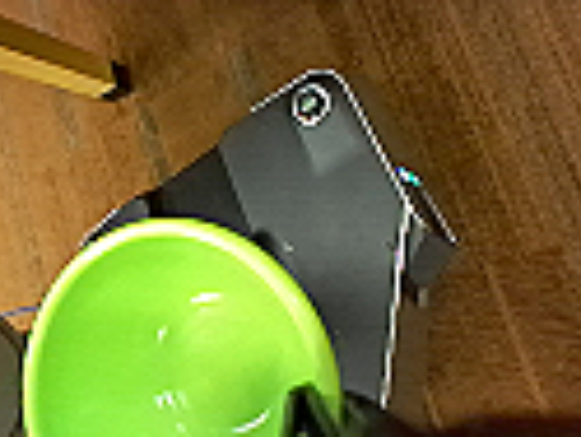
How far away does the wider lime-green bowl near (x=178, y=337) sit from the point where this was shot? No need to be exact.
7 inches
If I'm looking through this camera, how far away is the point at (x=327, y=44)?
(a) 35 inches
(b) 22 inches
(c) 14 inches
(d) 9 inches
a
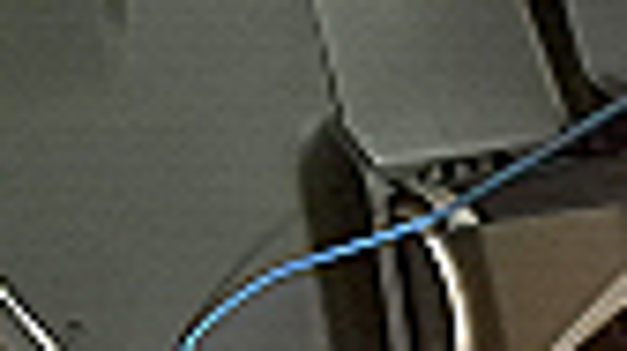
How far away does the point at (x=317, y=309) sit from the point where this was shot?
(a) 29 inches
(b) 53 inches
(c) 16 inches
c
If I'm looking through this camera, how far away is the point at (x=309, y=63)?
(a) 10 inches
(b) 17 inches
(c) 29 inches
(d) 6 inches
b
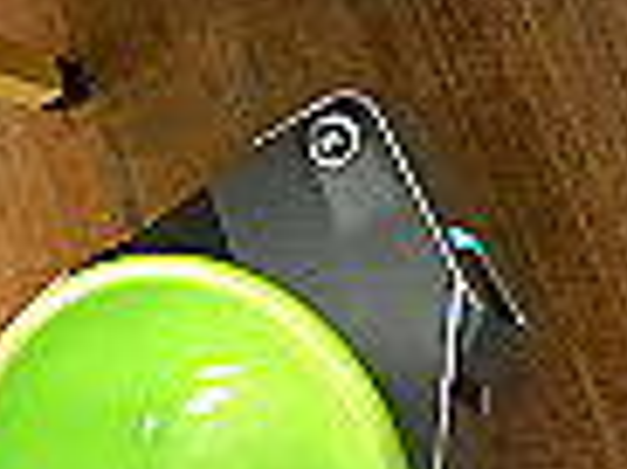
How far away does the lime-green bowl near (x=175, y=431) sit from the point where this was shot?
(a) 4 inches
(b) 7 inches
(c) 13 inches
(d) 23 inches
b
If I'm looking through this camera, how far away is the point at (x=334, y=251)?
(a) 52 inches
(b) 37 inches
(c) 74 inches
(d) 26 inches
d
